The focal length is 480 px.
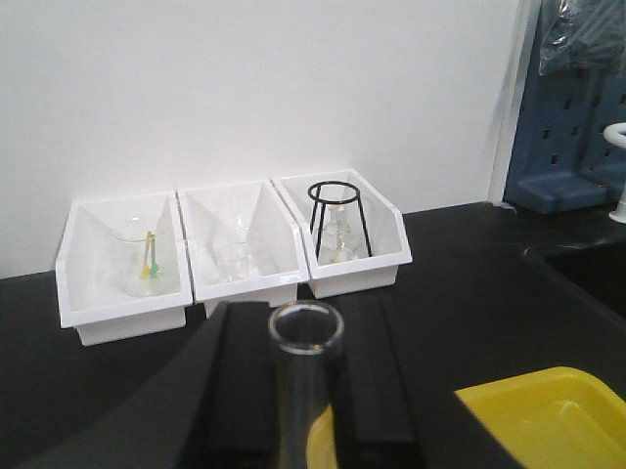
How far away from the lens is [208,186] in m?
0.81

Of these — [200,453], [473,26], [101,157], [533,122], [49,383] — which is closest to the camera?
[200,453]

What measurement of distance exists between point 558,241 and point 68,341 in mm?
794

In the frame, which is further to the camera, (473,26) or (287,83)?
(473,26)

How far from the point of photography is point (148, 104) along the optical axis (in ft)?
2.37

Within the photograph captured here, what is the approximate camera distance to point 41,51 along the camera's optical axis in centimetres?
65.2

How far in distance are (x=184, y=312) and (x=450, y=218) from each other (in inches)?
21.54

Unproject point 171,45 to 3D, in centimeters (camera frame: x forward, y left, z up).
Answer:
(69.9, 18.9, 24.2)

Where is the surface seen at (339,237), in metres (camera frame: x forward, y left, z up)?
(0.777, -0.060, -0.040)

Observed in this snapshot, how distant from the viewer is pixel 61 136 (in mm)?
706

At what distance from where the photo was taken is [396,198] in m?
0.94

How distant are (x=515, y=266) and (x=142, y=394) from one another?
802 millimetres

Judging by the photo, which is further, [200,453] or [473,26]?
[473,26]

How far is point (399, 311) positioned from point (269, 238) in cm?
23.3

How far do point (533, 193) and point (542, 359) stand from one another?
16.55 inches

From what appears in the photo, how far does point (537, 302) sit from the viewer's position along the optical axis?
0.70m

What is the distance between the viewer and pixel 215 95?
748mm

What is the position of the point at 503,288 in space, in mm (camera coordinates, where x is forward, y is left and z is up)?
(735, -304, -115)

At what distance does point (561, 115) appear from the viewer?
36.84 inches

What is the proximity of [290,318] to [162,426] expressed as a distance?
44 mm

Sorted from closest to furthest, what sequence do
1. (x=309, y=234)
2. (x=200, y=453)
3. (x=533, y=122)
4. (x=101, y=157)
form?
(x=200, y=453), (x=309, y=234), (x=101, y=157), (x=533, y=122)

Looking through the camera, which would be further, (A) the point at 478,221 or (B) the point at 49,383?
(A) the point at 478,221

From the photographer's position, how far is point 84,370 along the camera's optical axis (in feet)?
1.93
